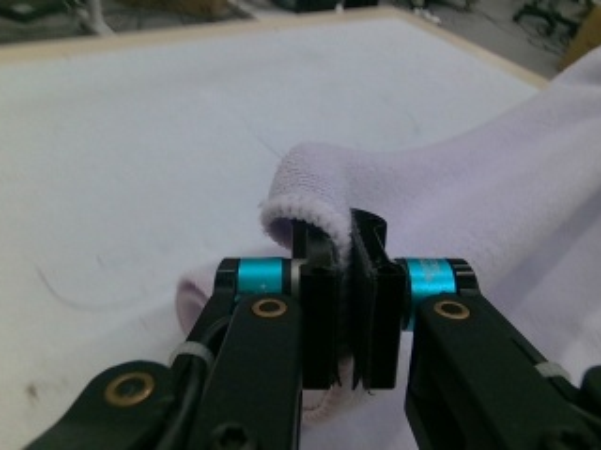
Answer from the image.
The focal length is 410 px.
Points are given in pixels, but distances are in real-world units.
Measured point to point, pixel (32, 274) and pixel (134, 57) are 21.8 centimetres apart.
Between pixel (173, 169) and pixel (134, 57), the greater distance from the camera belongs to pixel (134, 57).
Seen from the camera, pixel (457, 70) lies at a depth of 42.2 centimetres.
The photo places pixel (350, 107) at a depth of 32.4 centimetres.
